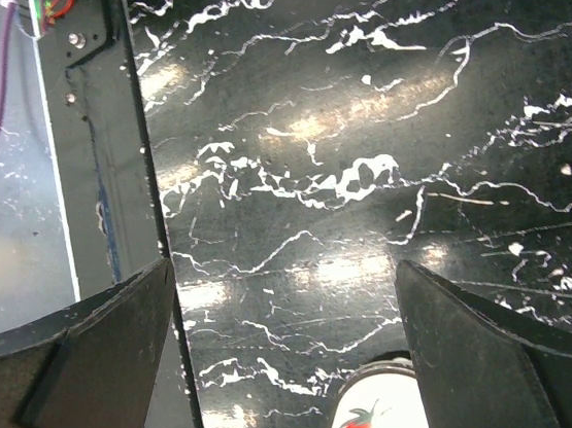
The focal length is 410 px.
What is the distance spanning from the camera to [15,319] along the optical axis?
462mm

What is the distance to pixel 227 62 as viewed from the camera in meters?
0.314

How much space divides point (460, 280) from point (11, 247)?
47.5 centimetres

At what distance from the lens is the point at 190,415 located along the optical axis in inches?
13.45

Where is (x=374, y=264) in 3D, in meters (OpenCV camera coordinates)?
(0.058, 0.033, 0.263)

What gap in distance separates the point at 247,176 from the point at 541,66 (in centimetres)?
19.8

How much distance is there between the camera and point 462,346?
0.093 meters

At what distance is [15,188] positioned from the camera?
453 mm

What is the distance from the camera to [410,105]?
24.9 cm

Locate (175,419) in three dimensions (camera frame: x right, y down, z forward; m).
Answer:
(-0.096, 0.180, 0.349)

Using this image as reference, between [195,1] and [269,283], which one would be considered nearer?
[269,283]

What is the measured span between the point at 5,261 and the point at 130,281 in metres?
0.450

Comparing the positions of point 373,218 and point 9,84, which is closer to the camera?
point 373,218

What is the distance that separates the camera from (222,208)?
320 mm

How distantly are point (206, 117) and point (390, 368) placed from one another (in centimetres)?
22.8

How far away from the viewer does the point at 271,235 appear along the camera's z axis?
30.0 centimetres

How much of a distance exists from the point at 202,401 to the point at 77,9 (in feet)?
1.240

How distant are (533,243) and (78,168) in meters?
0.390

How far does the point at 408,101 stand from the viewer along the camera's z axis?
0.250 m

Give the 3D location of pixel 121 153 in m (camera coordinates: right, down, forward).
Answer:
(-0.151, -0.055, 0.369)

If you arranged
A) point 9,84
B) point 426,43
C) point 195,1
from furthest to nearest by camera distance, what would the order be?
point 9,84
point 195,1
point 426,43

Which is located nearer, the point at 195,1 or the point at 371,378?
the point at 371,378

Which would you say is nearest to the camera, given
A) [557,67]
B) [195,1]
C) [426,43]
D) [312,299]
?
[557,67]
